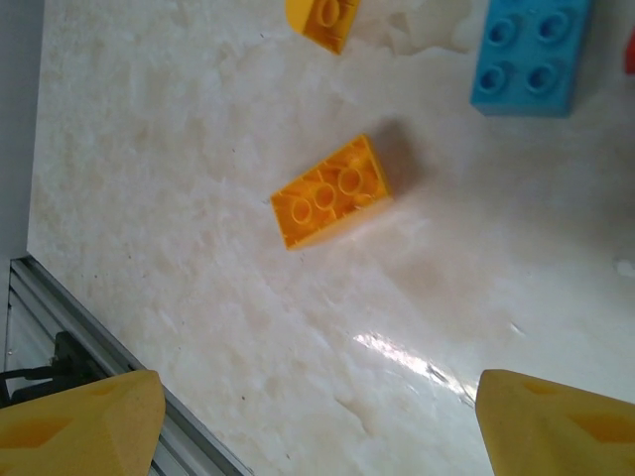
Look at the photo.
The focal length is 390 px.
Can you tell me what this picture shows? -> Seen from a gripper's camera, a few colourful toy building bricks lie on a shiny, pale, marbled surface with a metal rail along one side.
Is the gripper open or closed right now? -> The gripper is open, with a wide gap between its fingers.
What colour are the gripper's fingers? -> Yellow-orange
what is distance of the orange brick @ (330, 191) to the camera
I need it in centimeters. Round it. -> approx. 19 cm
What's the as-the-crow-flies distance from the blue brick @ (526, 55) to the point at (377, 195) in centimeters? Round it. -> approx. 7 cm
